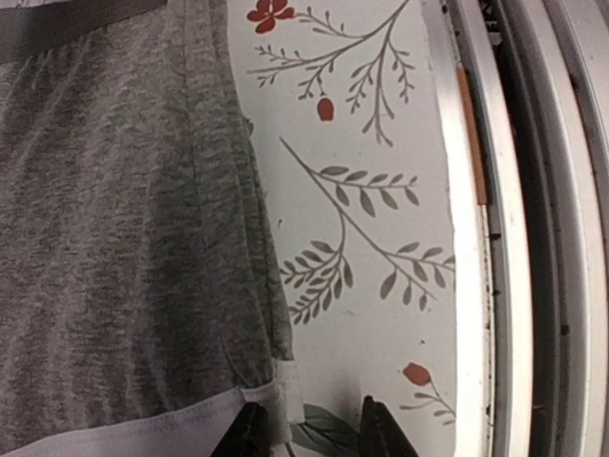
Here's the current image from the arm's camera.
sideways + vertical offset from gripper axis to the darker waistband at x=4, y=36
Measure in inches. Left 6.2 in, up 4.4 in
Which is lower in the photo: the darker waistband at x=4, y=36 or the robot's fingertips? The robot's fingertips
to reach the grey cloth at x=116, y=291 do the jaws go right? No
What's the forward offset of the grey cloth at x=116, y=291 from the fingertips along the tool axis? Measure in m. 0.031 m
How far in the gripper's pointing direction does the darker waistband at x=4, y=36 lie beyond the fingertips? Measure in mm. 103 mm
